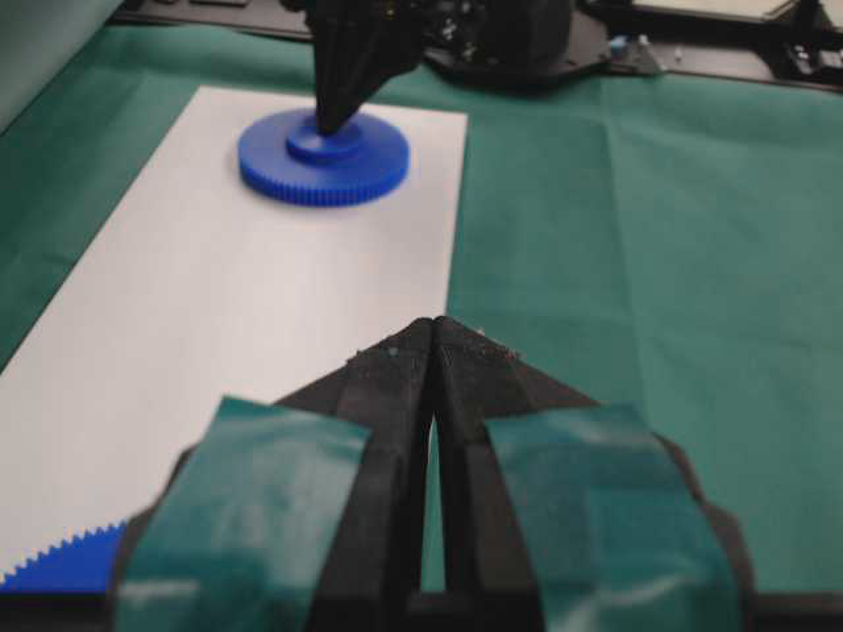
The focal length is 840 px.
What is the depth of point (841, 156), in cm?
69.1
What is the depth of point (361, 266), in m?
0.52
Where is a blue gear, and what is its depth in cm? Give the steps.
Position in the image: (294, 165)
Endpoints: (240, 158), (408, 158)
Apparent span = 408 - 240 = 168 px
Physical span ≈ 11.9 cm
Depth = focal length * physical span / apparent span = 840 * 11.9 / 168 = 59.5 cm
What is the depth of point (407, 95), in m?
0.72
